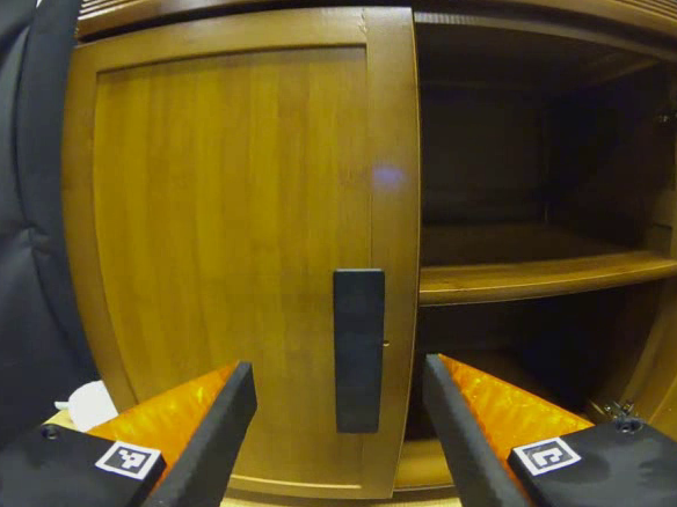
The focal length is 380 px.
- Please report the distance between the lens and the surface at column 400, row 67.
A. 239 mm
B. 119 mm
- B.
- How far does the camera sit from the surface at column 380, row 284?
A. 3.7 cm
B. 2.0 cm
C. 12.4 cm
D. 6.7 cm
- C.
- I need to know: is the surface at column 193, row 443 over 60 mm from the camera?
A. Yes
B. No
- A.
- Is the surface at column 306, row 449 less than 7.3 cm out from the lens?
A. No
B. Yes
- A.
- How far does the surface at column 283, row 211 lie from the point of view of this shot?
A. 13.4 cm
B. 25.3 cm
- A.
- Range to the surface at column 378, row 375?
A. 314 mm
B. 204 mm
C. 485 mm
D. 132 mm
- D.
